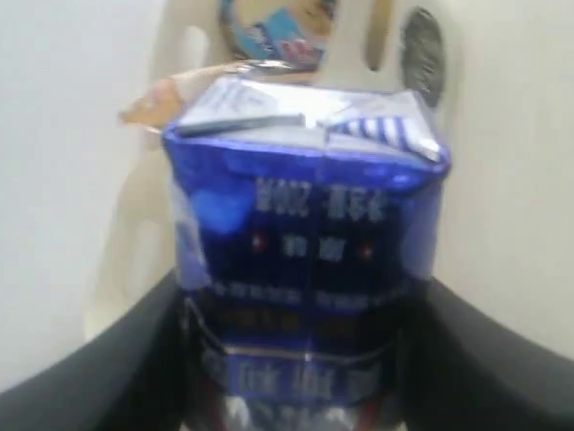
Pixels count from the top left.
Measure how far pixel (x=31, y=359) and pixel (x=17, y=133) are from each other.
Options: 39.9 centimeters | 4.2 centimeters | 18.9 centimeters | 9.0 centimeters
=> 18.9 centimeters
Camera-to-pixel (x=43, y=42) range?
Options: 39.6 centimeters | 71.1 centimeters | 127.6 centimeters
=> 39.6 centimeters
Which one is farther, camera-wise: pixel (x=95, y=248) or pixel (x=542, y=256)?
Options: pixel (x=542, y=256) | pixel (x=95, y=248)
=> pixel (x=95, y=248)
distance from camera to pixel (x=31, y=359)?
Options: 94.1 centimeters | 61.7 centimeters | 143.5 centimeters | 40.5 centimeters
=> 40.5 centimeters
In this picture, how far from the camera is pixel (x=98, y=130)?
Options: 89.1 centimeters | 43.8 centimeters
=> 43.8 centimeters
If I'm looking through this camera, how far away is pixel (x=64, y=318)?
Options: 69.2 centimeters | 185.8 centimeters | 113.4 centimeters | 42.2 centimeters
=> 42.2 centimeters
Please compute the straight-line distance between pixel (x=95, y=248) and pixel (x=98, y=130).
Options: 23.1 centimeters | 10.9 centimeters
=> 10.9 centimeters
